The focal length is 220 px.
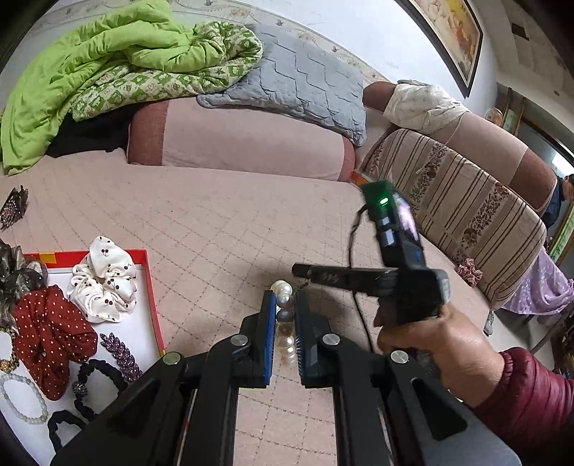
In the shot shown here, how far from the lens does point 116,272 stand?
15.3cm

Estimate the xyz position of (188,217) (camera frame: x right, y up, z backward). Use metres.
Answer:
(-0.159, 0.038, -0.337)

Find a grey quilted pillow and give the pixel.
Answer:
(301, 79)

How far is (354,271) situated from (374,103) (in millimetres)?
1014

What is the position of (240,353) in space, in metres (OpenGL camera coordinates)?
(-0.017, -0.043, -0.074)

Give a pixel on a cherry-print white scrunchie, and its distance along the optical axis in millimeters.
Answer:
(104,283), 143 millimeters

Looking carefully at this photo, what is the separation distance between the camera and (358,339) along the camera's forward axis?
24.6cm

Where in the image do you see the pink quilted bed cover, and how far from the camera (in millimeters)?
(215,222), 350 millimeters

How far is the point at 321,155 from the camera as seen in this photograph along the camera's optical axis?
73.2 cm

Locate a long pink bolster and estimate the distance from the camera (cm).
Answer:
(244, 140), 57.5 cm

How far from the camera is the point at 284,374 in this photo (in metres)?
0.185

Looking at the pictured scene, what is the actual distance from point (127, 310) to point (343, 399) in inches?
7.82

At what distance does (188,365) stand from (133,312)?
159 mm

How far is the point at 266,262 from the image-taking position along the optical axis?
316 millimetres

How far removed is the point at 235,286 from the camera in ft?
0.854

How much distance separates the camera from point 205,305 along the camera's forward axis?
0.731 ft

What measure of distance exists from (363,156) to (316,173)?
0.270 m

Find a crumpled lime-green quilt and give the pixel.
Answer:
[90, 72]

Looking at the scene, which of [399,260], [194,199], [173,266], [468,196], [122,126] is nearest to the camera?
[399,260]

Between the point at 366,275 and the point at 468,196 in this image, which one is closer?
the point at 366,275

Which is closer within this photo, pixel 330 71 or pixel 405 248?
pixel 405 248

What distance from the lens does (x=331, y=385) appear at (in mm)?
66
